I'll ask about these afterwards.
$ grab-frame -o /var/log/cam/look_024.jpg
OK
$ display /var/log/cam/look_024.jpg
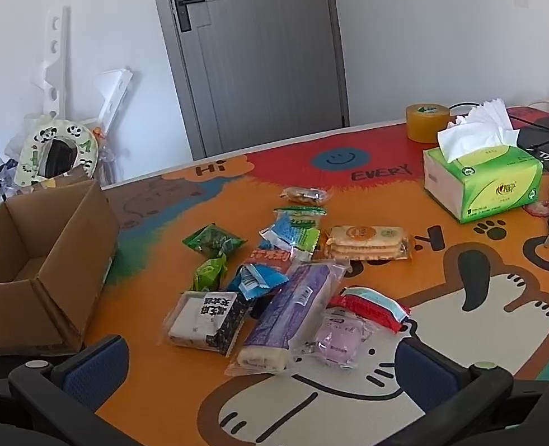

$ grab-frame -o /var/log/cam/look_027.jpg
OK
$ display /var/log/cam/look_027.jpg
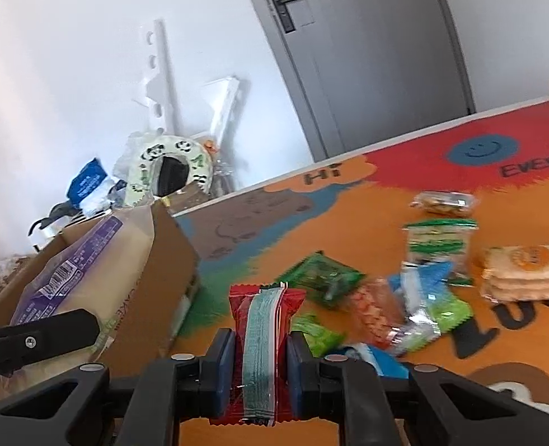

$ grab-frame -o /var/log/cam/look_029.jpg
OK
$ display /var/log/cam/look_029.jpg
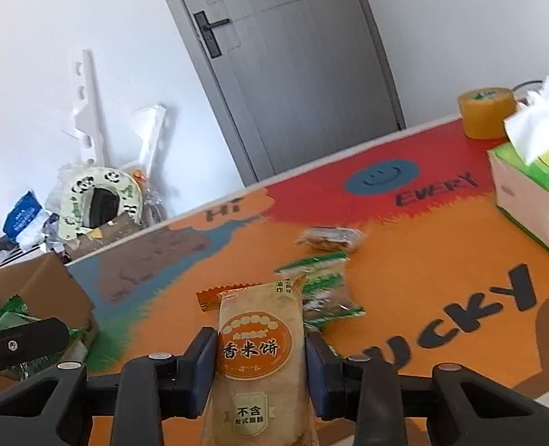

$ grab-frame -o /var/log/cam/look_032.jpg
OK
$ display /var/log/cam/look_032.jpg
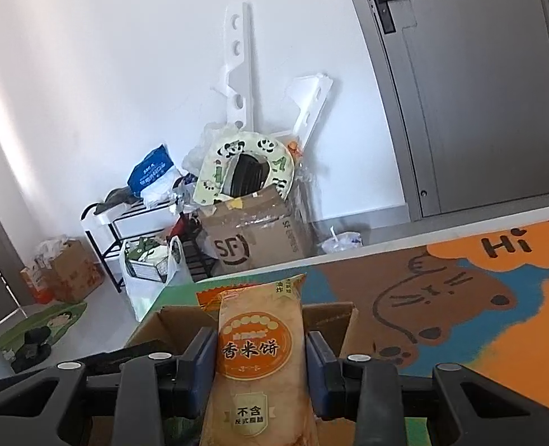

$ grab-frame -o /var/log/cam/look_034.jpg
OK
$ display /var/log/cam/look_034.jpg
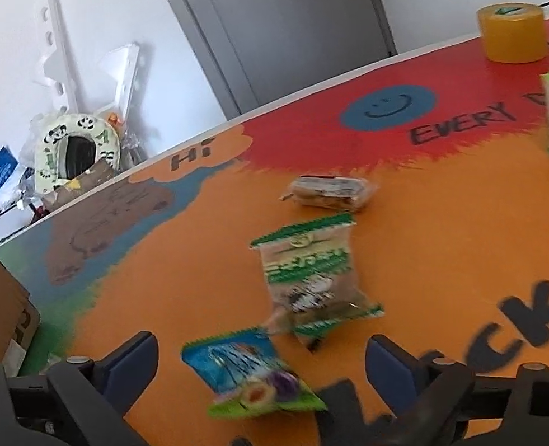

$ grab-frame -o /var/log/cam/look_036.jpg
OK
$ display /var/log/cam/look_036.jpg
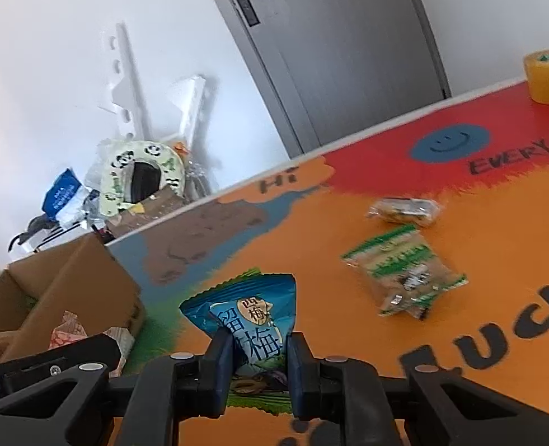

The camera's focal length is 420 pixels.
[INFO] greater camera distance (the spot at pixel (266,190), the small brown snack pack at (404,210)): The spot at pixel (266,190)
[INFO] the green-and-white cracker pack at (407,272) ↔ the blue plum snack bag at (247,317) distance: 15.2 cm
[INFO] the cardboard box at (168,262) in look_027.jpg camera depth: 36.1 cm
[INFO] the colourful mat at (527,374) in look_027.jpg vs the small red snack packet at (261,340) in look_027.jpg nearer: The small red snack packet
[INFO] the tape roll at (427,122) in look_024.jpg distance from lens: 65.3 cm
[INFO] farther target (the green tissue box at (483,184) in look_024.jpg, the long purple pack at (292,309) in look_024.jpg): The green tissue box
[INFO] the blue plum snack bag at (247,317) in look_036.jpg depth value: 14.1 cm
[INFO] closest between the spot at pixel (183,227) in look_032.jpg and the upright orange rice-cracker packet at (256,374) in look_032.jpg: The upright orange rice-cracker packet at (256,374) in look_032.jpg
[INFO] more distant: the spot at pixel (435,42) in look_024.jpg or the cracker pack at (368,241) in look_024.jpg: The spot at pixel (435,42) in look_024.jpg
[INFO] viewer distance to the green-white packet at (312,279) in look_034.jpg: 20.7 cm
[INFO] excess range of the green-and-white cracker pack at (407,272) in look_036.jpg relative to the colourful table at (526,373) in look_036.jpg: 7.8 cm
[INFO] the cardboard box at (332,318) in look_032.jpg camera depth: 24.2 cm
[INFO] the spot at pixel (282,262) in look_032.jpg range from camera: 177.1 cm
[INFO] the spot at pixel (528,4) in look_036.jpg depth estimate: 86.0 cm
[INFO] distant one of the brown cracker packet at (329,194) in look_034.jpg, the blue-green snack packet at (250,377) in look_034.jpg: The brown cracker packet
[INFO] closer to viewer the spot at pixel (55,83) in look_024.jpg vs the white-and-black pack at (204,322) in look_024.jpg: The white-and-black pack at (204,322) in look_024.jpg
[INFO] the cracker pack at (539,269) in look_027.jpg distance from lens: 23.1 cm
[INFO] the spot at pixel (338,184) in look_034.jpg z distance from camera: 26.8 cm
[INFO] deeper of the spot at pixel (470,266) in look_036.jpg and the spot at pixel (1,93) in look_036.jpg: The spot at pixel (1,93) in look_036.jpg
